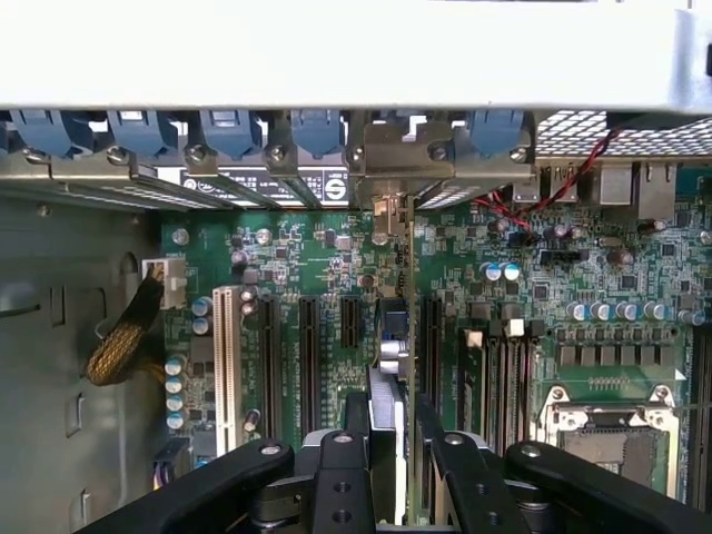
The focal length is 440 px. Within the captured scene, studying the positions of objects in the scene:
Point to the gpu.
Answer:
(387, 367)

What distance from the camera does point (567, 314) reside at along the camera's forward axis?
0.223 meters

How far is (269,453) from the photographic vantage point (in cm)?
10.0

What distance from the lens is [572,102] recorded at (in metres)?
0.069

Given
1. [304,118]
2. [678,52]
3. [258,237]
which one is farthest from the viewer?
[258,237]

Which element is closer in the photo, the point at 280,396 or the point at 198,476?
the point at 198,476

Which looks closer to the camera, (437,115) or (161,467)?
(437,115)

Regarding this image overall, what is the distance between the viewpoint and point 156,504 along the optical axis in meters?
0.080

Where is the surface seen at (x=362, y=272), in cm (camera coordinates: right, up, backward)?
(0.4, 0.0, -22.2)

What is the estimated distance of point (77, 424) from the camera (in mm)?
164

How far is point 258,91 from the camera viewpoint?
0.068m

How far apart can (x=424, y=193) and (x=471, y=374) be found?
0.119 m

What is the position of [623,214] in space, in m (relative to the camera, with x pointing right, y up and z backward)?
(0.133, 0.029, -0.215)

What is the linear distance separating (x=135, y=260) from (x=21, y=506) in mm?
108

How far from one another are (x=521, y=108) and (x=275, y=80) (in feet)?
0.130

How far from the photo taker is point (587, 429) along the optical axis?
0.741ft

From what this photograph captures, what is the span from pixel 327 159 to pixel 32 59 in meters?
0.062

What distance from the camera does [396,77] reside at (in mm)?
68
